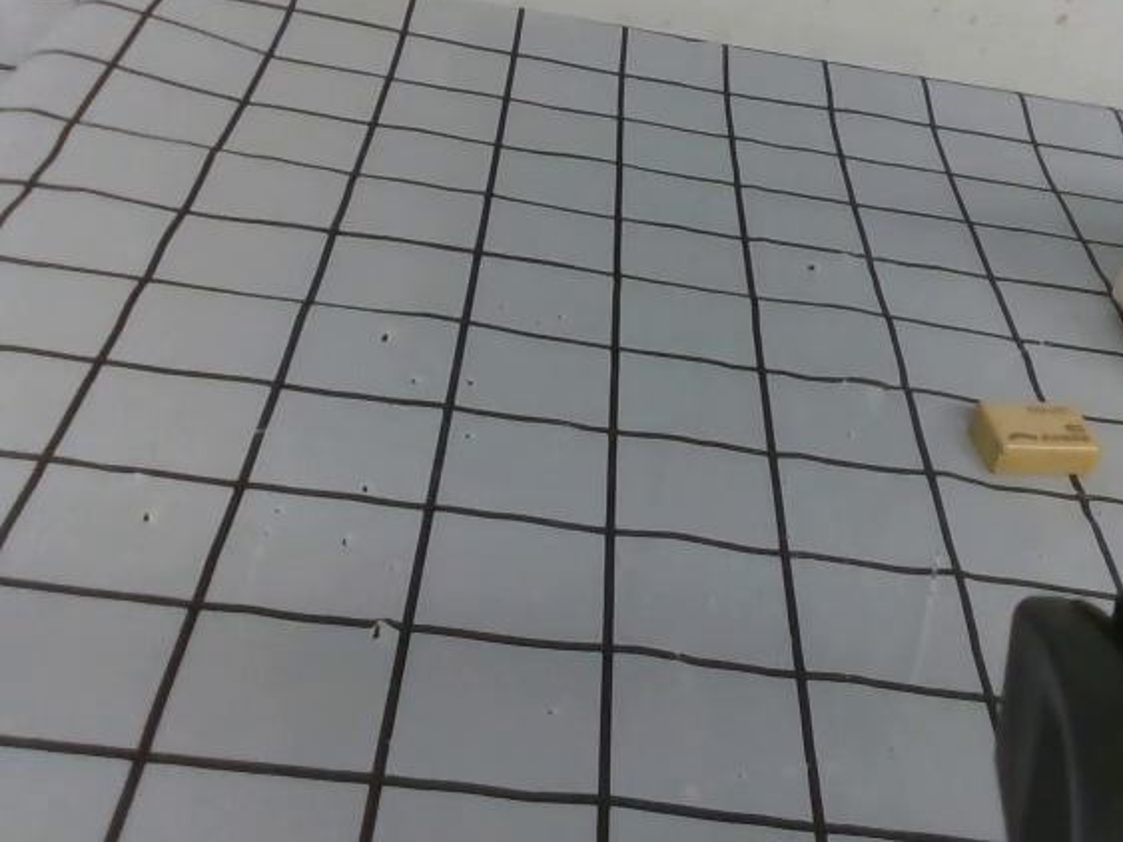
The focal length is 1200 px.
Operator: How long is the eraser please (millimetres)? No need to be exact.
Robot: Around 38 millimeters
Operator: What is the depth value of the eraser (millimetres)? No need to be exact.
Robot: Around 375 millimeters
